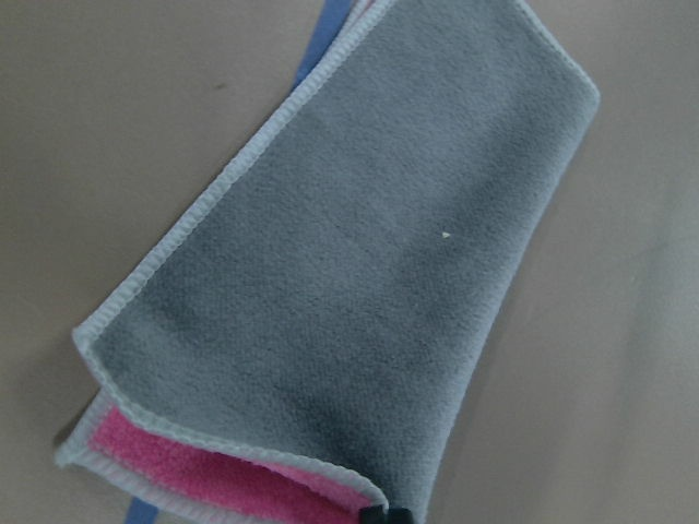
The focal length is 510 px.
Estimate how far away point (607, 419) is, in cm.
29.1
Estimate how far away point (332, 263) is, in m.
0.198
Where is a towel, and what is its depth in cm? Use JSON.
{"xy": [282, 359], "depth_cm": 18.8}
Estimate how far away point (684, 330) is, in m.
0.319
